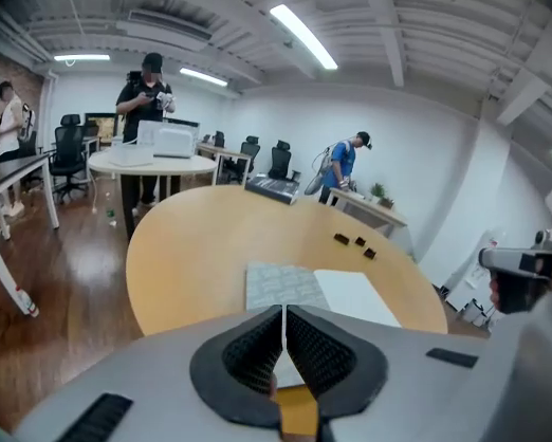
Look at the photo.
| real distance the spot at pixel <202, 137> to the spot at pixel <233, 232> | 581.7 cm |
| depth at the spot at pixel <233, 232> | 41.6 cm |
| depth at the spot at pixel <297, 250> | 41.7 cm |
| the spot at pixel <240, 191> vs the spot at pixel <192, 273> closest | the spot at pixel <192, 273> |
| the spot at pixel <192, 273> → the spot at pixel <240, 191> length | 55.7 cm |
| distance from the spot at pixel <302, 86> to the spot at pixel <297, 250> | 397.2 cm |
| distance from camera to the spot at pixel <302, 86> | 291.1 cm |
